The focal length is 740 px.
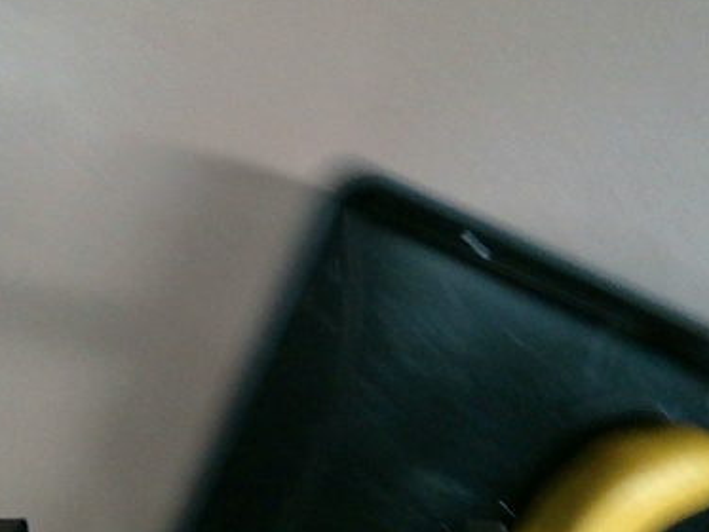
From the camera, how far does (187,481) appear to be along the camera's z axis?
0.346 meters

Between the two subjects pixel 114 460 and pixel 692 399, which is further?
pixel 692 399

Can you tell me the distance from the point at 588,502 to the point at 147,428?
0.675ft

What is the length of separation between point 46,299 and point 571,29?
0.878 ft

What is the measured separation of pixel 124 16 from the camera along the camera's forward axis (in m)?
0.316

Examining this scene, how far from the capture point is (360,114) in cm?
33.4

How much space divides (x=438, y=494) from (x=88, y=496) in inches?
6.67

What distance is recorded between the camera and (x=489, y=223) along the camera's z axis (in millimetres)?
348

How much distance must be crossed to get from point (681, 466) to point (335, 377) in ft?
0.525

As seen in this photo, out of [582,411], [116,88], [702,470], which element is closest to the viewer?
[116,88]

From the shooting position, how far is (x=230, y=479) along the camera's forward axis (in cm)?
34.8

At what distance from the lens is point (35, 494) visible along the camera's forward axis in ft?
1.108

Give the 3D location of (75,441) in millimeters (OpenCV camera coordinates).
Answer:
(-133, 83, 337)

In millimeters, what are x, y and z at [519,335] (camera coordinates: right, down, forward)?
(78, 33, 357)

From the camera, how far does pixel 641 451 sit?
0.347m

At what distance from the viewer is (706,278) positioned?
1.195 feet

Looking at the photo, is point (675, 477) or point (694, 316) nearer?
point (675, 477)

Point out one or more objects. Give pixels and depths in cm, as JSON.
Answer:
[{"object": "banana", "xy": [620, 502], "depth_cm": 33.4}]
